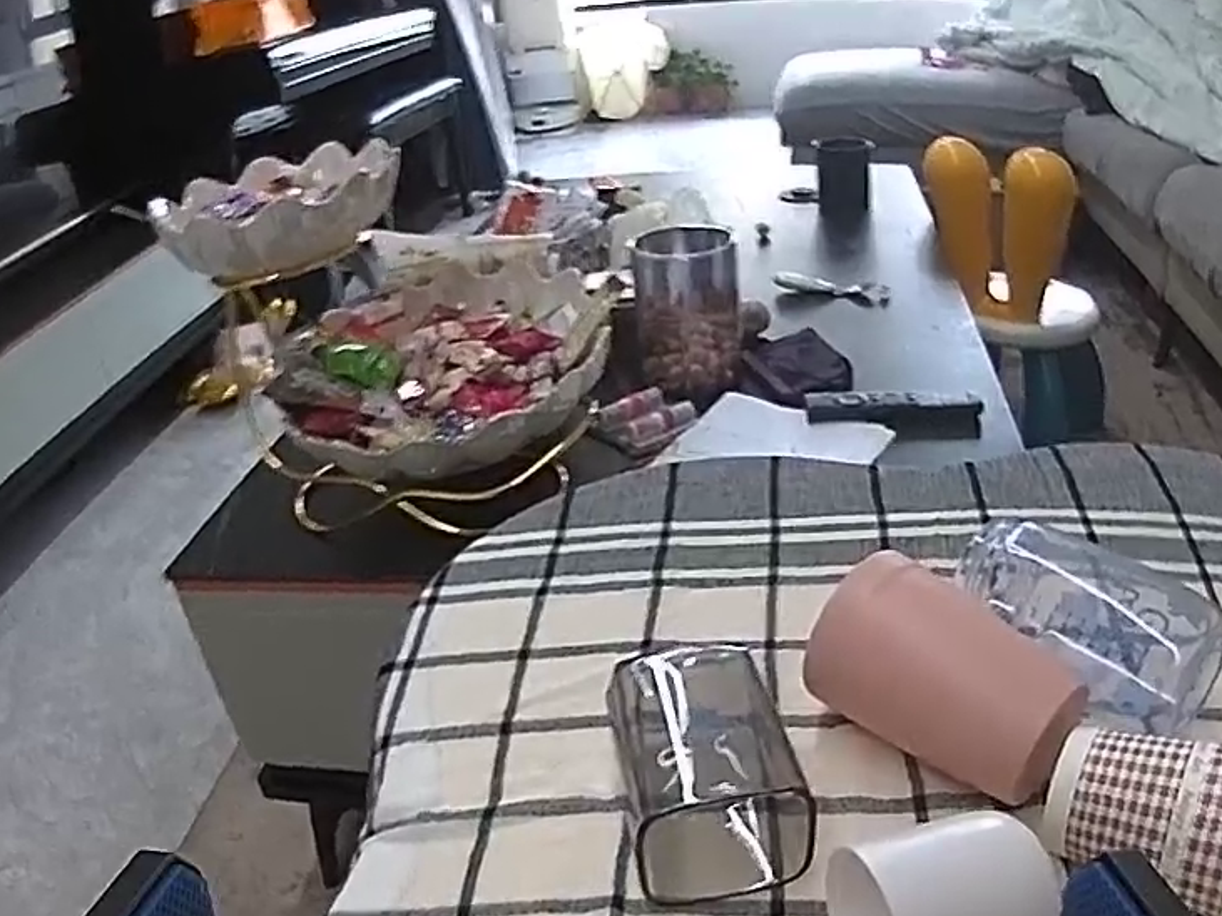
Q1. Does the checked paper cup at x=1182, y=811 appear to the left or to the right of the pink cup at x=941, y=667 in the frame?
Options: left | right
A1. right

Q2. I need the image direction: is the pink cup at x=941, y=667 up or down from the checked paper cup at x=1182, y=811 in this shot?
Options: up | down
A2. up

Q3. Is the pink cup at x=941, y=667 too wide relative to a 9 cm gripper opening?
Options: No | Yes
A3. No

